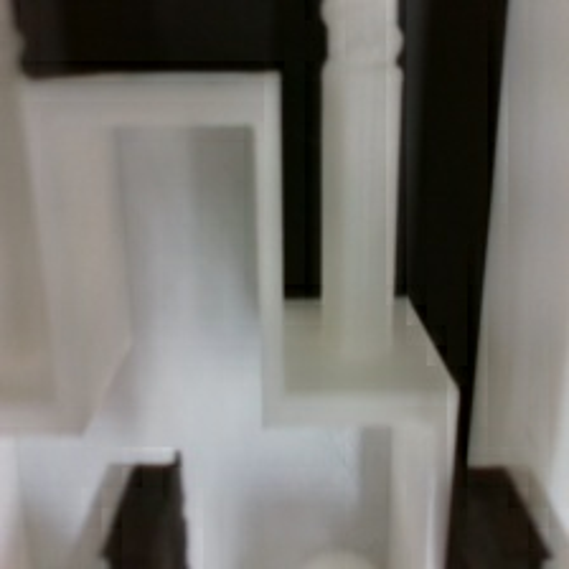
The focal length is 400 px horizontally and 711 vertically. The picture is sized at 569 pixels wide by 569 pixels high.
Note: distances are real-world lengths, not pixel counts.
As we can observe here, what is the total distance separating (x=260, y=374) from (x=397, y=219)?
40 millimetres

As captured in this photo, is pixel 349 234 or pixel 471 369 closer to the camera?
pixel 349 234

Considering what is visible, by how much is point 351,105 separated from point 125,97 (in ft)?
0.13

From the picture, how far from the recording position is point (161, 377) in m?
0.10

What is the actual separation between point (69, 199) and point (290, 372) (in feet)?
0.14

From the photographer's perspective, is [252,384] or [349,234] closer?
[349,234]

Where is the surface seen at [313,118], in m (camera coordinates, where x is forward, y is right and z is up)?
(0.091, 0.006, 0.021)

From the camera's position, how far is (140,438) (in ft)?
0.34

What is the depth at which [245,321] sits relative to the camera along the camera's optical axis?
0.10 metres

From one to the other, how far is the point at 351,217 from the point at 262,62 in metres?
0.03

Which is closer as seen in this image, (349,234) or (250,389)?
(349,234)

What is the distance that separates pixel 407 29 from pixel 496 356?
50 mm

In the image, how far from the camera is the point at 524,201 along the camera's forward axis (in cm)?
8.9

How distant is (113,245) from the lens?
0.293 feet

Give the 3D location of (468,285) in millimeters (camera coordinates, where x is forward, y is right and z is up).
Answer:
(99, 44, -1)

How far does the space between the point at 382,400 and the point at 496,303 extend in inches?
1.64

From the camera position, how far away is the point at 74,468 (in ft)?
0.34

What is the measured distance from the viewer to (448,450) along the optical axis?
0.262 feet

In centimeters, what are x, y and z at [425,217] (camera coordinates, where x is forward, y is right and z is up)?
(9.6, 3.3, 0.8)

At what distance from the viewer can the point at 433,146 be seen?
9.3 cm

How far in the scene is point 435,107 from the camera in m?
0.09
